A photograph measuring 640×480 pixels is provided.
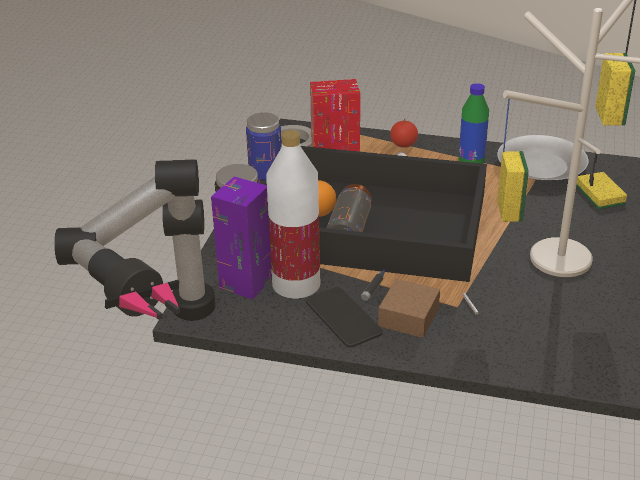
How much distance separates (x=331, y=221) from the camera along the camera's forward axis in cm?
188.4

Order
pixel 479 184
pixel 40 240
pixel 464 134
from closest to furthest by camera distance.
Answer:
pixel 479 184, pixel 464 134, pixel 40 240

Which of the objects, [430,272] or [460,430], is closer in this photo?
[430,272]

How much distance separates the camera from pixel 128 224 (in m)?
1.575

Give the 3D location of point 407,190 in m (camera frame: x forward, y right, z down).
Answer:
(2.078, 0.182, -0.103)

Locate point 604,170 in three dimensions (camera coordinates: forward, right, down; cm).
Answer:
(213.8, 60.8, -14.9)

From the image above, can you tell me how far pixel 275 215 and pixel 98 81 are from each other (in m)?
2.791

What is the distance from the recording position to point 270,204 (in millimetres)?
1707

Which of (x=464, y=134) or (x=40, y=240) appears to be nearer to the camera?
(x=464, y=134)

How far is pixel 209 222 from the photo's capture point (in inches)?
133.24

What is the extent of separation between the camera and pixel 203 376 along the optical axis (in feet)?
9.063

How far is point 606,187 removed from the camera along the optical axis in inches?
80.19

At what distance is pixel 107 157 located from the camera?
12.311 feet

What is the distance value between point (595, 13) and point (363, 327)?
0.639 meters

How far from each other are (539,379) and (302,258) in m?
0.451

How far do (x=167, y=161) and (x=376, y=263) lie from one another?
46.8 centimetres

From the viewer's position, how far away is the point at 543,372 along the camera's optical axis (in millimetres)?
1627

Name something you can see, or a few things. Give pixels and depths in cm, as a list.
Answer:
- bottle (474,126): 210.4 cm
